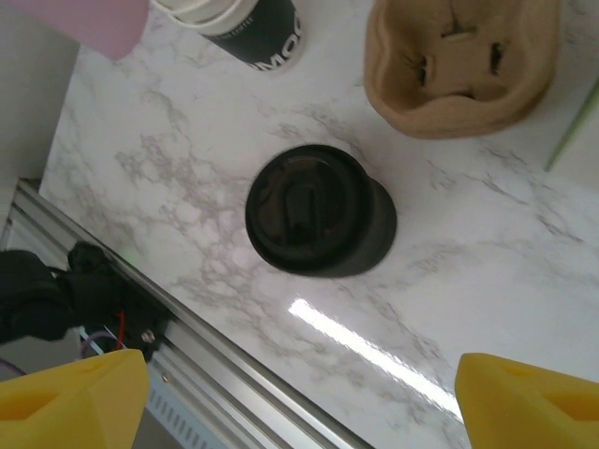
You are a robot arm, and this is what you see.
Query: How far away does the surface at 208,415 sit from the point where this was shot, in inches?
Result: 15.0 in.
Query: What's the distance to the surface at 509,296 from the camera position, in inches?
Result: 10.0 in.
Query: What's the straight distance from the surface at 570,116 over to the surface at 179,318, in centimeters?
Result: 39.8 cm.
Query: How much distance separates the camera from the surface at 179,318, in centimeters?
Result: 41.1 cm.
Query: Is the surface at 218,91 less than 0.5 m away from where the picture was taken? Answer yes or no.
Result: Yes.
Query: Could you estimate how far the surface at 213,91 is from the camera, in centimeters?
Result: 40.3 cm.
